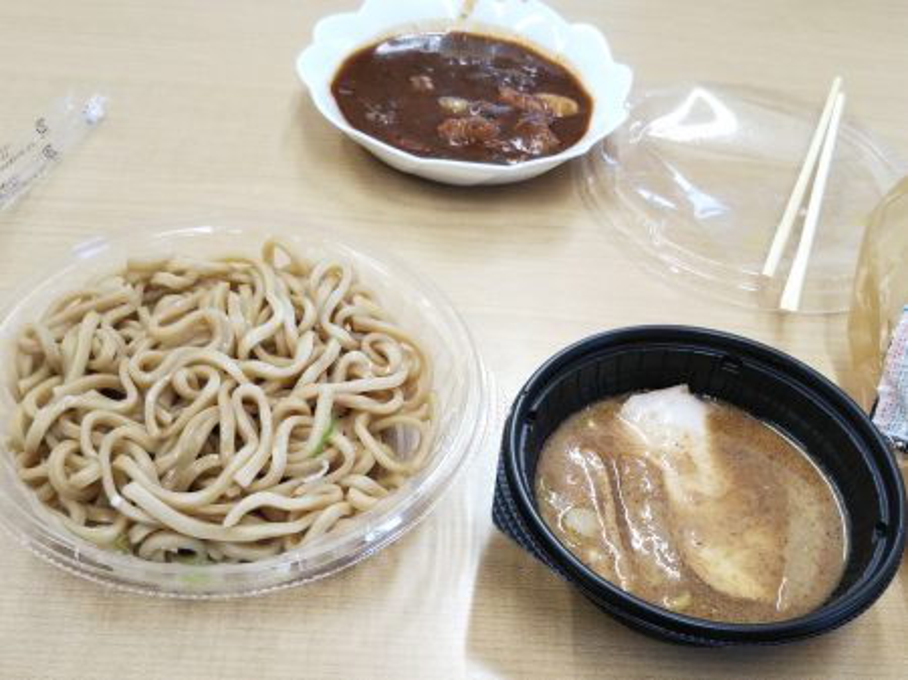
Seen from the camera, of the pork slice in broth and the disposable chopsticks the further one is the disposable chopsticks.
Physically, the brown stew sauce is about 16.0cm in length.
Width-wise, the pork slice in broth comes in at 5.3cm.
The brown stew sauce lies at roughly 89.2cm from the camera.
